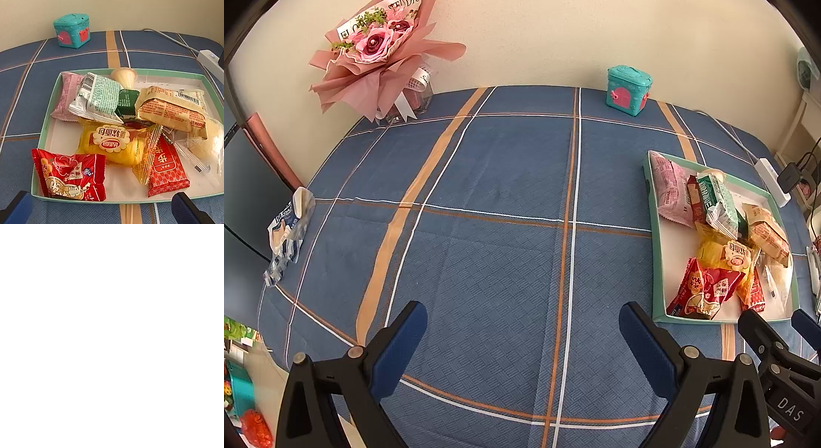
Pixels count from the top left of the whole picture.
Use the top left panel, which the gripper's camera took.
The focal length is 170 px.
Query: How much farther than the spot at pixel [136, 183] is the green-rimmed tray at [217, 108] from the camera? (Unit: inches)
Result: 2.5 inches
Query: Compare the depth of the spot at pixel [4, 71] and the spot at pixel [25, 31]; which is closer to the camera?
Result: the spot at pixel [4, 71]
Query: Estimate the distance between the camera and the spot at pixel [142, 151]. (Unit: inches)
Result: 7.3 inches
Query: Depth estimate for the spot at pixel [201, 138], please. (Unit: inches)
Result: 7.2 inches
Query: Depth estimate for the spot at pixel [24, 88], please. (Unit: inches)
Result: 12.7 inches
